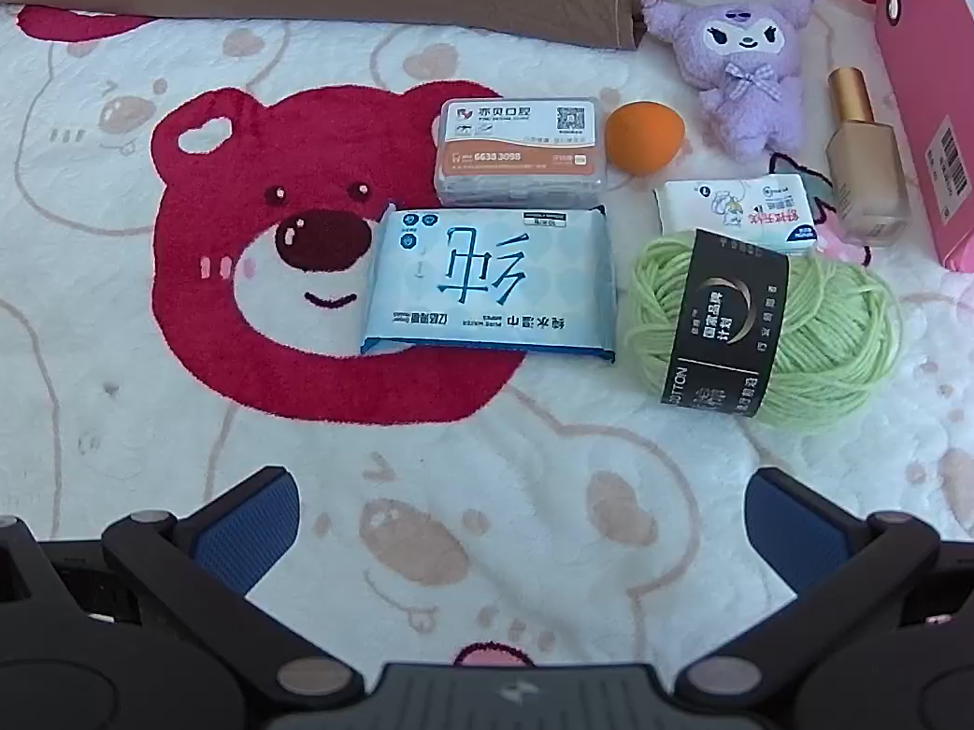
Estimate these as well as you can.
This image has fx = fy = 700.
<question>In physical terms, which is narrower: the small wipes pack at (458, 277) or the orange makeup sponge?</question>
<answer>The orange makeup sponge.</answer>
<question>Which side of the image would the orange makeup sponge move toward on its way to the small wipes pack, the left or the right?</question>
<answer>Left.</answer>
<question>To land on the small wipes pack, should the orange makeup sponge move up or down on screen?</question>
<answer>Down.</answer>
